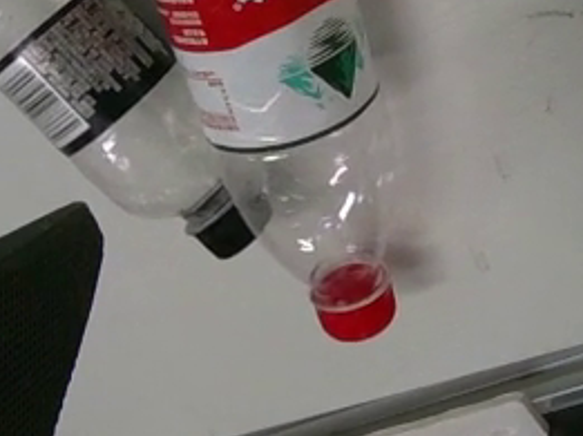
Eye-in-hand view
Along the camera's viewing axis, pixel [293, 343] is 435 millimeters out.
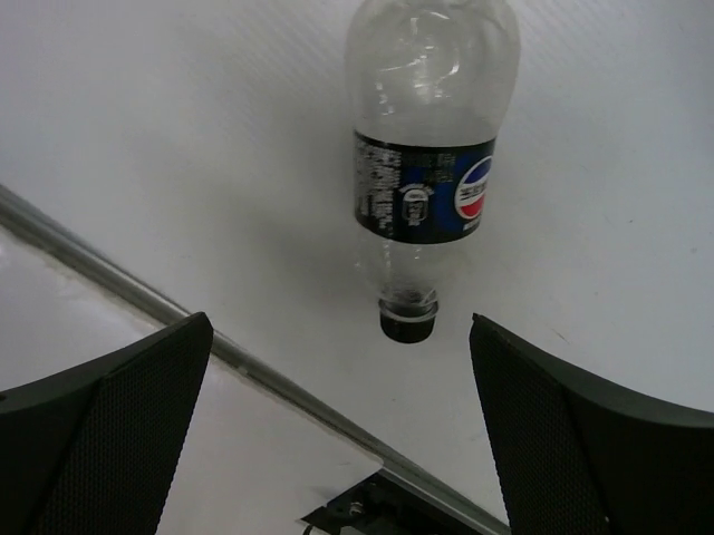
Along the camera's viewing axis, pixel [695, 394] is 267 millimeters out.
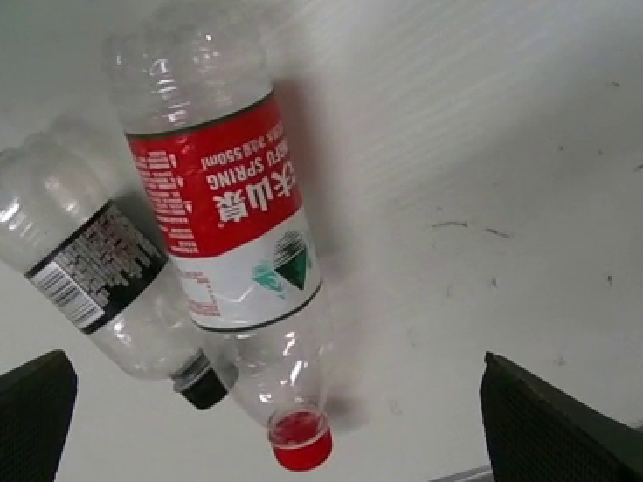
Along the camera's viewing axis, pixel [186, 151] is 259 millimeters out.
